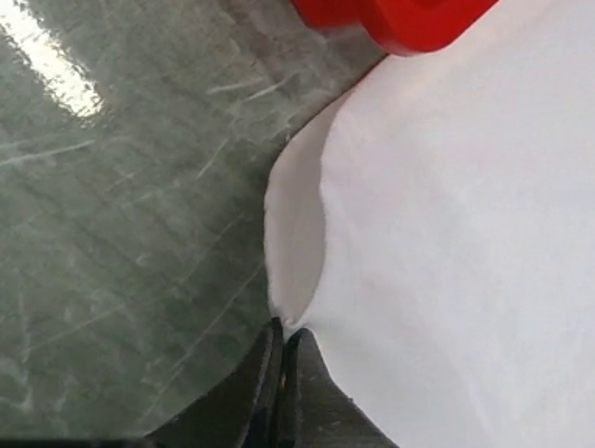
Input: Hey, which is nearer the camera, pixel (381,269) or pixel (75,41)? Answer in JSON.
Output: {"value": "pixel (75,41)"}
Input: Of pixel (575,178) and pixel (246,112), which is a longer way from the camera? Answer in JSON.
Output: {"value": "pixel (575,178)"}
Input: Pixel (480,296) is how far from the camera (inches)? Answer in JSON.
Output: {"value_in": 12.8}
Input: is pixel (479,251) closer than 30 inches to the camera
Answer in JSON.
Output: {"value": true}
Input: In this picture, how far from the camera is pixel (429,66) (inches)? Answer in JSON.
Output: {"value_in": 11.5}
